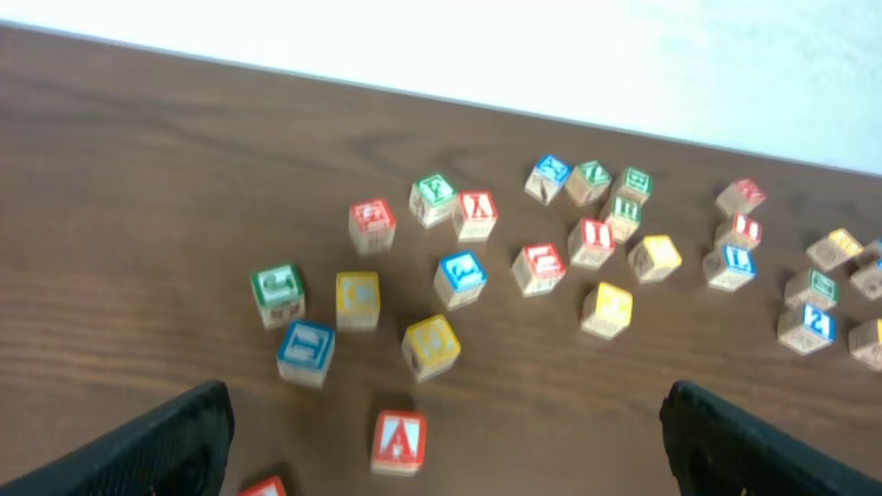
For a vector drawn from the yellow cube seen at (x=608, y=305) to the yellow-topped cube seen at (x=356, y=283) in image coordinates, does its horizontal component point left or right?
Left
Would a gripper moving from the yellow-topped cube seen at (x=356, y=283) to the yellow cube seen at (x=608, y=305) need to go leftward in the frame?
No
